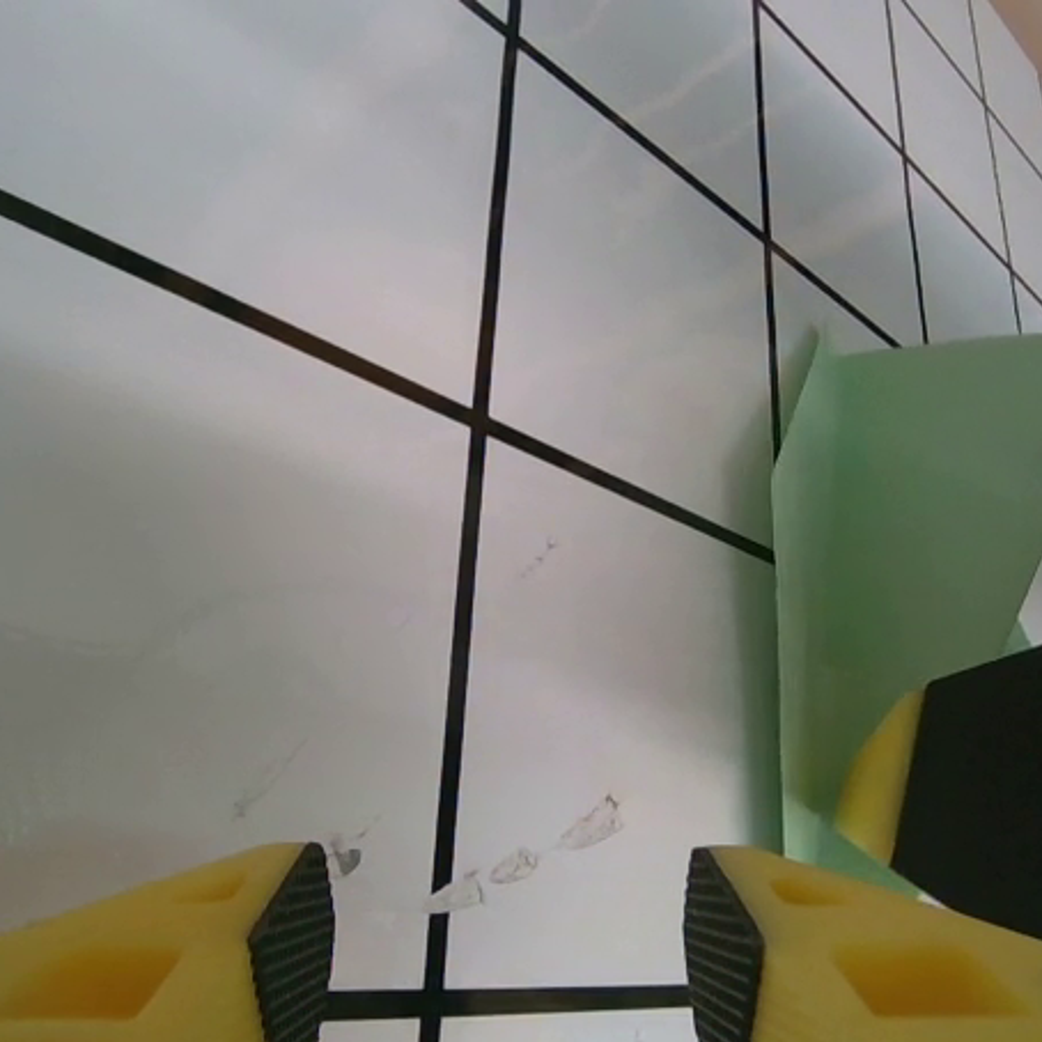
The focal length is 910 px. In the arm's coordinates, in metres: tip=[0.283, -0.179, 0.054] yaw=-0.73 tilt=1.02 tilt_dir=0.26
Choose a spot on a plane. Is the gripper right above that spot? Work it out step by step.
Plane: pixel (926, 529)
Spot straight below the gripper: (282, 879)
Error right in the image ≈ 0.155 m
Error up in the image ≈ 0.082 m
Image right, in the arm's axes = (cos(yaw), sin(yaw)) = (cos(-0.73), sin(-0.73)) = (0.745, -0.667)
Image up, in the arm's axes = (-sin(yaw), cos(yaw)) = (0.667, 0.745)
Move = error right × image right + error up × image up = 0.155 × (0.745, -0.667) + 0.082 × (0.667, 0.745) = (0.170, -0.042) m
New position = tip + move = (0.283, -0.179) + (0.170, -0.042) = (0.453, -0.221) m
Length of the move = √(0.170² + (-0.042)²) = 0.175 m
Lined up (within 0.02 m)? 0.175 ≥ 0.02, so no
